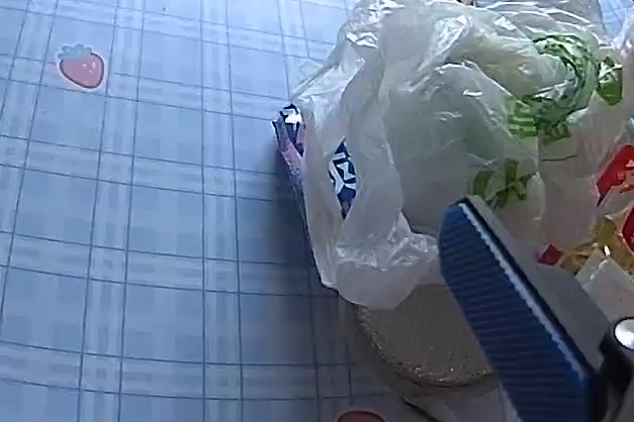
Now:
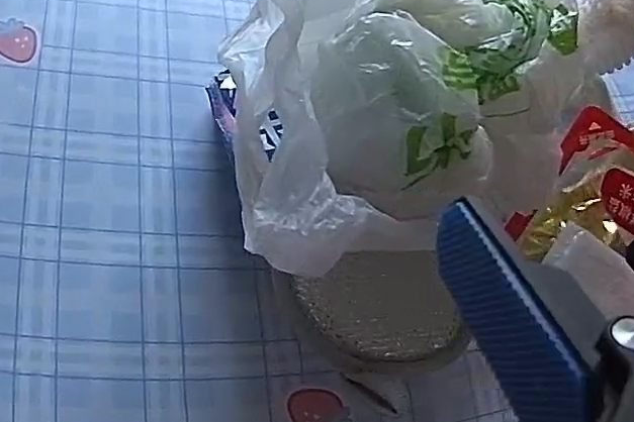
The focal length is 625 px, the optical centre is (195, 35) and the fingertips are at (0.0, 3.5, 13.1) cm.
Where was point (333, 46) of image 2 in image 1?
[408, 94]
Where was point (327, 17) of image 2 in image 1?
[399, 65]
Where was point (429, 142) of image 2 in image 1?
[493, 186]
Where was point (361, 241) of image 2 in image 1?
[430, 276]
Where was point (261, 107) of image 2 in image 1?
[330, 146]
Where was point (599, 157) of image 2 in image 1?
[630, 192]
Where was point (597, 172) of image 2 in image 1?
[626, 207]
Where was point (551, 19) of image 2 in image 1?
[599, 71]
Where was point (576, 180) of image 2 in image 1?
[608, 214]
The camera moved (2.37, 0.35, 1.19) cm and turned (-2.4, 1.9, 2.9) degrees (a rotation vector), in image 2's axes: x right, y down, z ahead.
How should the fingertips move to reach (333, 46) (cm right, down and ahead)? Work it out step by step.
Match in image 1: (408, 94)
Lens distortion: too large to triangulate
Depth by eye: about 21.1 cm
Right of the camera = (x - centre x) * depth / focal length = (333 - 195) * 21.1 / 625 = 4.7 cm
Down from the camera = (y - centre y) * depth / focal length = (46 - 35) * 21.1 / 625 = 0.4 cm
Offset = (right, down, depth) - fingertips = (4.7, 0.4, 21.1) - (0.0, 3.5, 13.1) = (4.7, -3.1, 8.0) cm
Between the fingers? no
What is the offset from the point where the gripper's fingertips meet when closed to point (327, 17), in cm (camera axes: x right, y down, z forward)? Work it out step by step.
Match in image 1: (399, 65)
Lens distortion: too large to triangulate
Depth by eye: about 21.8 cm
Right of the camera = (x - centre x) * depth / focal length = (327 - 195) * 21.8 / 625 = 4.6 cm
Down from the camera = (y - centre y) * depth / focal length = (17 - 35) * 21.8 / 625 = -0.6 cm
Offset = (right, down, depth) - fingertips = (4.6, -0.6, 21.8) - (0.0, 3.5, 13.1) = (4.6, -4.1, 8.7) cm
Between the fingers? no
